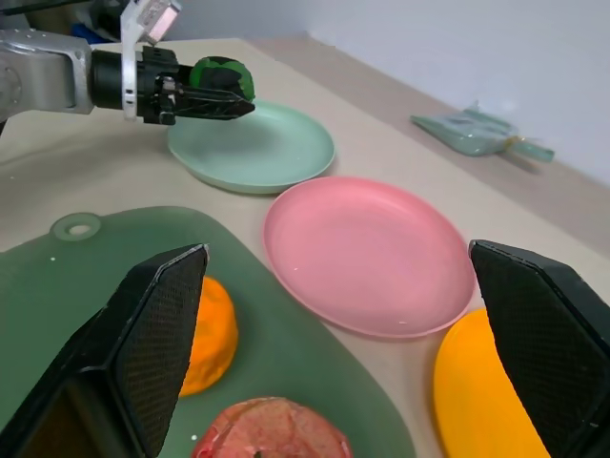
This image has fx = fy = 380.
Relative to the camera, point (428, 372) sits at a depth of 27.7 centimetres.
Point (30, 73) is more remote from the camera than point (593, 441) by 22.8 centimetres.
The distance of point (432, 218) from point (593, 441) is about 34.7 centimetres.
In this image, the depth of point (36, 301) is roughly 26.8 centimetres.
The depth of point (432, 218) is 39.3 centimetres.
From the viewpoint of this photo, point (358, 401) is 25.2 centimetres away.
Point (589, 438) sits 6.0 centimetres from the camera.
